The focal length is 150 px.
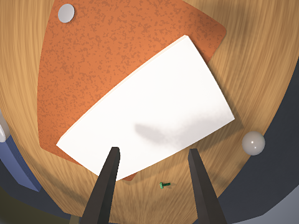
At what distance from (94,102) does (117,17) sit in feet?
0.38

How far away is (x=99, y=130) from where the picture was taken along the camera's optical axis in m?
0.20

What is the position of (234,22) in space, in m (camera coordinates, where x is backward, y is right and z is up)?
(-0.142, 0.100, 0.108)

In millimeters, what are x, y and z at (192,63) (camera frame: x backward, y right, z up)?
(-152, 45, 51)

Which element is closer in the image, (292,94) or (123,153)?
(123,153)

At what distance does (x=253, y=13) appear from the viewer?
0.13m

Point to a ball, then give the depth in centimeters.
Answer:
[253, 142], 20.0 centimeters

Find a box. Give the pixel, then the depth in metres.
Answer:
(150, 113), 0.186 metres

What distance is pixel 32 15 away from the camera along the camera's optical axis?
136 mm

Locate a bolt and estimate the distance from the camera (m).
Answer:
[165, 184], 0.299 m

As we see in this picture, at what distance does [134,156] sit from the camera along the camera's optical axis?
0.751 feet

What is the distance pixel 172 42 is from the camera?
0.16m

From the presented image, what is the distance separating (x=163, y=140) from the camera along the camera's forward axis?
21.0 centimetres

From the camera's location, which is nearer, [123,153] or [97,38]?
[97,38]

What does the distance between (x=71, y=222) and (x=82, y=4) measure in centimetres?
234.6

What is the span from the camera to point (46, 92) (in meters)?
0.20

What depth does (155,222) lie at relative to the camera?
47.0cm

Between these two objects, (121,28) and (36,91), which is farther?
(36,91)

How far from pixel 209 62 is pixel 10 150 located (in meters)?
1.36

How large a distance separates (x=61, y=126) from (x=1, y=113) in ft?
0.58

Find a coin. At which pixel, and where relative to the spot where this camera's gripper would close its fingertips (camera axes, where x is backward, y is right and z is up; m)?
[66, 13], offset (0.010, -0.106, 0.157)
